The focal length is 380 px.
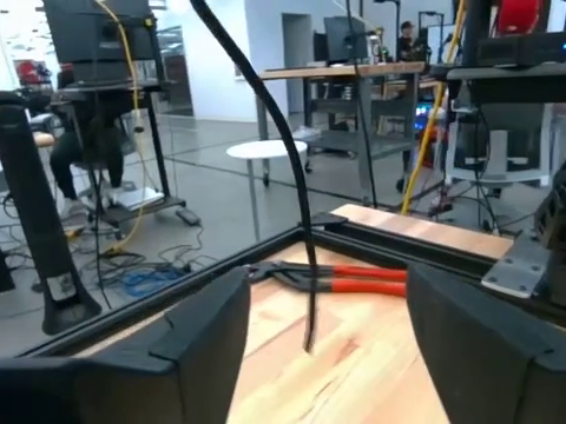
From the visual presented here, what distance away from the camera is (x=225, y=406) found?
0.274ft

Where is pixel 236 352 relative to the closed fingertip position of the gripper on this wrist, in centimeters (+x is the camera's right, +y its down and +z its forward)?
(-2.6, 1.3, -1.9)

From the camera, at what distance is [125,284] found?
80.69 inches

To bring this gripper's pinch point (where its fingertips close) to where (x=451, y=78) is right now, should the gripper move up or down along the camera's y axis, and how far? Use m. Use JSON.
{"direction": "up", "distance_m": 0.301}

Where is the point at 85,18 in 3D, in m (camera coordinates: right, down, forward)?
(-1.139, -1.120, 2.249)

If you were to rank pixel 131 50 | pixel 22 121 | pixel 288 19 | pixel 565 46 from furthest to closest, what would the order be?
pixel 288 19 → pixel 131 50 → pixel 22 121 → pixel 565 46

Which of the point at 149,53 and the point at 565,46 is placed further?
the point at 149,53

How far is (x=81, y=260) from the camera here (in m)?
2.334

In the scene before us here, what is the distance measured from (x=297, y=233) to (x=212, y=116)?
17.873 ft

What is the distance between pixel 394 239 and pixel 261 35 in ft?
18.119

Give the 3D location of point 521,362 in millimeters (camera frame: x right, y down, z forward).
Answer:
(39, 24, 59)

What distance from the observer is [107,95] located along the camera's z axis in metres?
2.468

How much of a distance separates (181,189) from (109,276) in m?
1.582

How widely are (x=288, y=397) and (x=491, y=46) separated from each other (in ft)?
2.411

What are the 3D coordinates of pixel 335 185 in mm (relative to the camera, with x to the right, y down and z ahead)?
(452, -226, 3264)

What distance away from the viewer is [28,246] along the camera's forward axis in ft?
5.490

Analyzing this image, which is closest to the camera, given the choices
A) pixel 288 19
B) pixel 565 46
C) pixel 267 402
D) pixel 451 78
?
pixel 267 402

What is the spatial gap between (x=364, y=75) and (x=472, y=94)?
1.857 m

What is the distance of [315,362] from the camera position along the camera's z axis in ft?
1.221

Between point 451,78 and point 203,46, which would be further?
point 203,46

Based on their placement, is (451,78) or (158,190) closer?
(451,78)

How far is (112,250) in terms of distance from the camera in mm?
2457

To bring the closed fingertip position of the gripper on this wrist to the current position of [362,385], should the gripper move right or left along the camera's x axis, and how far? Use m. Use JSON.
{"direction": "right", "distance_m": 0.057}

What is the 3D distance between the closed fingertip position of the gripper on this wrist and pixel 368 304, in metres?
0.370

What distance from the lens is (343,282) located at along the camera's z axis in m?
0.485

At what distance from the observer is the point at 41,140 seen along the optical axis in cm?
194.6

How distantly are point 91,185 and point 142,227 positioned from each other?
0.461 m
